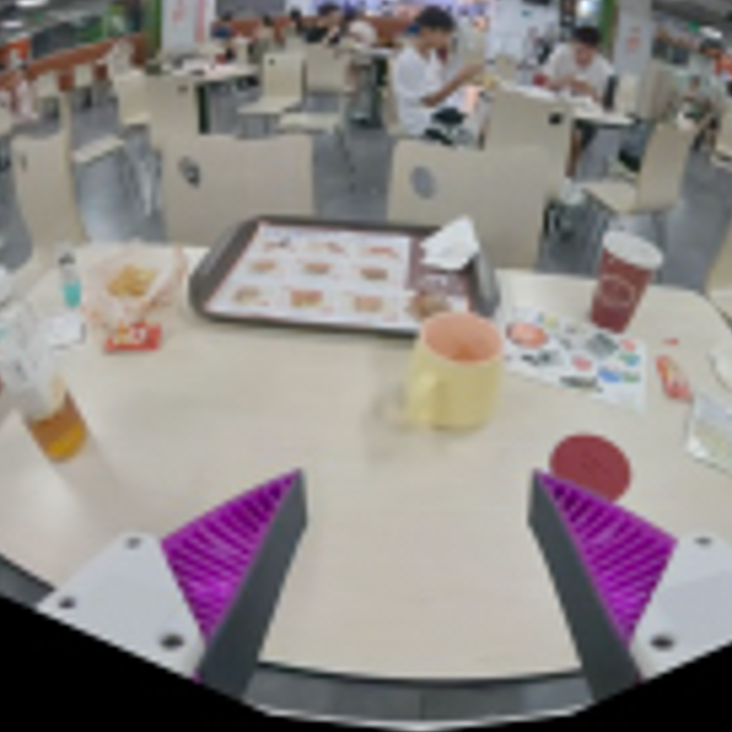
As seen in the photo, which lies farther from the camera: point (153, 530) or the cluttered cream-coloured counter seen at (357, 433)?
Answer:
cluttered cream-coloured counter seen at (357, 433)
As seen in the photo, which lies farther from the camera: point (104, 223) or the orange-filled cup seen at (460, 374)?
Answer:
point (104, 223)
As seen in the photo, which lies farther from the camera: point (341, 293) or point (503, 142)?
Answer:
point (503, 142)
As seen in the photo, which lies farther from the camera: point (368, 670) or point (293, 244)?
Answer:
point (293, 244)
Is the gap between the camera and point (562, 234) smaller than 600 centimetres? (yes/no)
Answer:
Yes.
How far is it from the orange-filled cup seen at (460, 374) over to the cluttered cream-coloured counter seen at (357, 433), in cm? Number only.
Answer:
12.3
